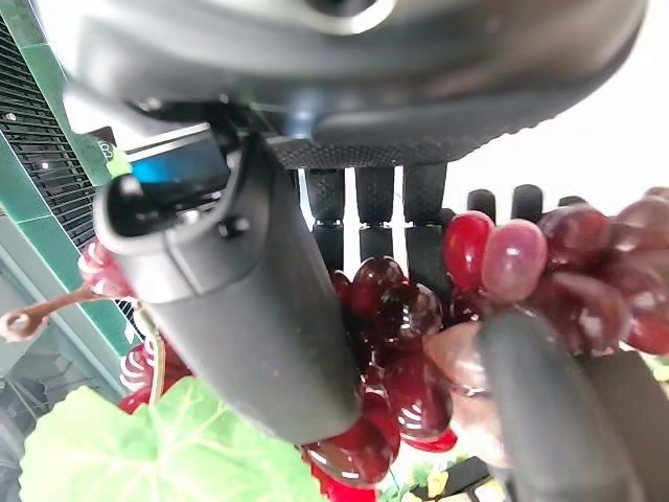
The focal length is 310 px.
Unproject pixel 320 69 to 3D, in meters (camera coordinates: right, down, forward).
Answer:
(-0.002, -0.027, 0.045)

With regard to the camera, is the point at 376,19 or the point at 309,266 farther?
the point at 309,266

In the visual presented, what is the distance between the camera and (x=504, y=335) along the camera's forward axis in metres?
0.071

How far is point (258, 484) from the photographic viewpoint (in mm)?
85

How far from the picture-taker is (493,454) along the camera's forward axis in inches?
3.86

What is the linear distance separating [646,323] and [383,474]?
9.2cm

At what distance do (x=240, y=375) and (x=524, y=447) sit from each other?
56 millimetres

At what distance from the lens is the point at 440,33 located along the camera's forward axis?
0.041m

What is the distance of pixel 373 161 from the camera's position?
81mm

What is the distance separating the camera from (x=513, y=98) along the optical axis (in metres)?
0.050

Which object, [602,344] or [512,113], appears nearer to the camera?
[512,113]

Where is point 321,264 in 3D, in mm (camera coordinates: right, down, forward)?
(-3, 1, 73)

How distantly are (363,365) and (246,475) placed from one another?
0.045 meters

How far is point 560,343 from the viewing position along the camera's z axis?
69mm

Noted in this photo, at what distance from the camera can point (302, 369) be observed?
6.9cm

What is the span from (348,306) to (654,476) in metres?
0.079

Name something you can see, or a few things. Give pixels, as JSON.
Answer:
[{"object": "grapes", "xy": [391, 335]}, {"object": "leaf", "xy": [158, 450]}]

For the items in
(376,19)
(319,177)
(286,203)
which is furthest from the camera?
(319,177)
